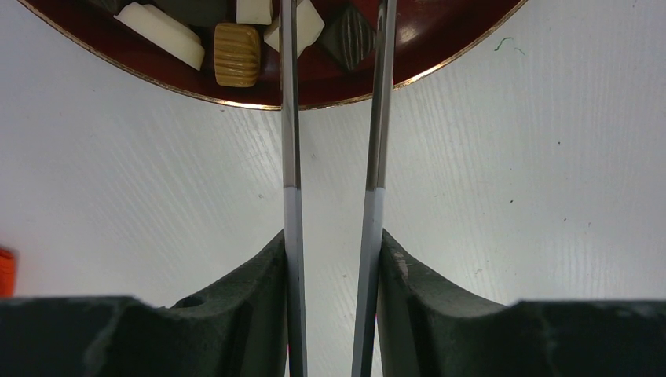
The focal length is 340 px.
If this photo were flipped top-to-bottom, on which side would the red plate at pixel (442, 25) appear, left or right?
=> right
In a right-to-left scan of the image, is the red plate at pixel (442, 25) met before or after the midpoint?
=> before
